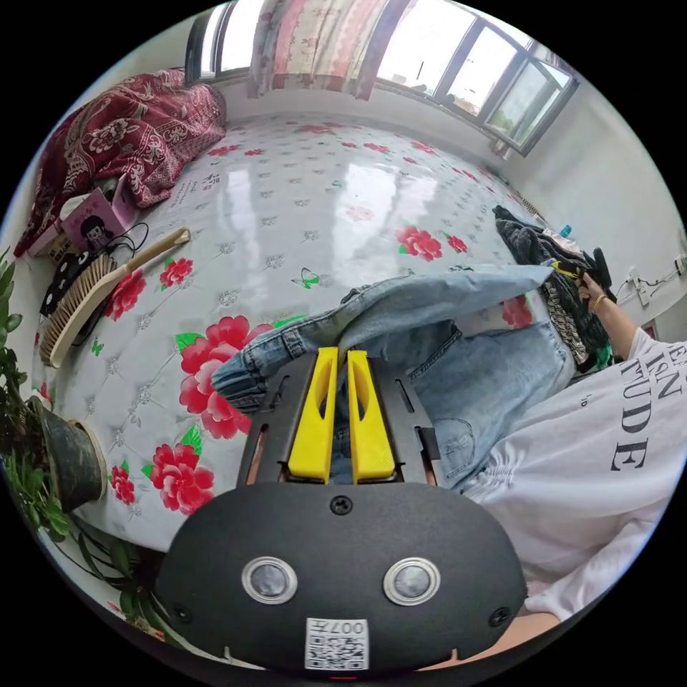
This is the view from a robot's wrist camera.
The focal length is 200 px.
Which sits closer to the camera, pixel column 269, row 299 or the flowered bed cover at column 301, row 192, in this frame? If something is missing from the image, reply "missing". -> pixel column 269, row 299
